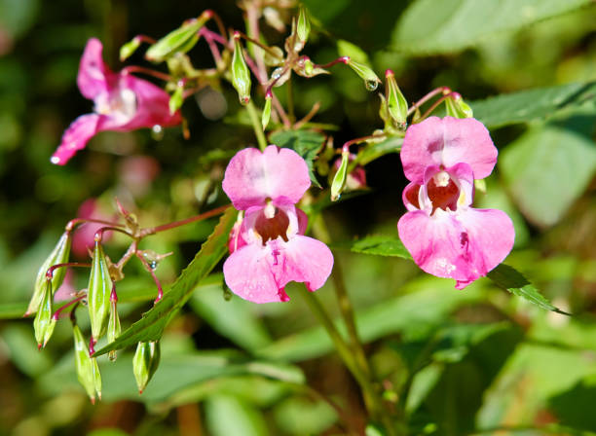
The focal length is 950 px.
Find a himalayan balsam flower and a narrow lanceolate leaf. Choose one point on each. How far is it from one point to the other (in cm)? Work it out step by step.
Himalayan balsam flower: at (450, 200), depth ≈ 21.2 cm
Narrow lanceolate leaf: at (177, 289), depth ≈ 19.9 cm
Gap across the image ≈ 6.2 cm
Depth gap = 21.2 − 19.9 = 1.3 cm
Total distance = √(gap across the image² + depth gap²) = √(6.2² + 1.3²) = 6.3 cm
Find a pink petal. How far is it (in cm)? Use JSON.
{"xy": [458, 241], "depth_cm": 20.0}
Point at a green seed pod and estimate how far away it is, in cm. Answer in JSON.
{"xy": [98, 293], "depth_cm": 20.5}
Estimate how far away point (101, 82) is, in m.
0.260
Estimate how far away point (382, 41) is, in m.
0.262
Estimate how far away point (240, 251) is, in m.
0.205
